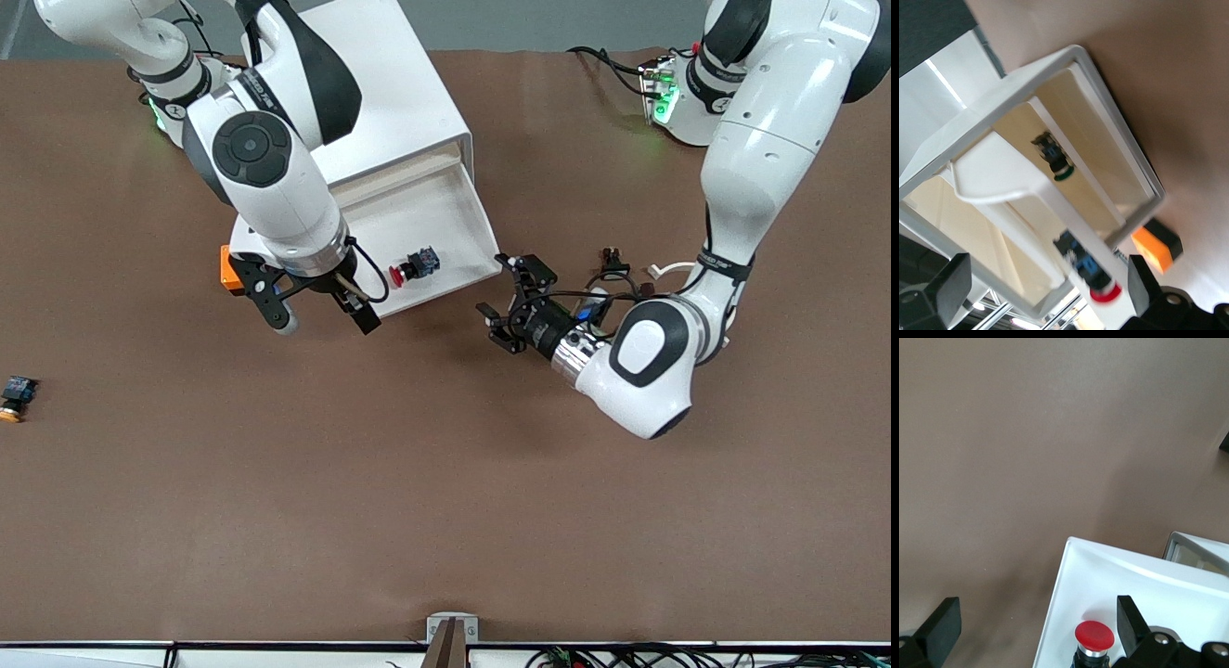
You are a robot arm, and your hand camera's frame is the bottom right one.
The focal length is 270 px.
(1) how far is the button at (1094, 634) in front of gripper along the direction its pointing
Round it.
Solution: 0.08 m
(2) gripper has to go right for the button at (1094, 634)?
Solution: yes
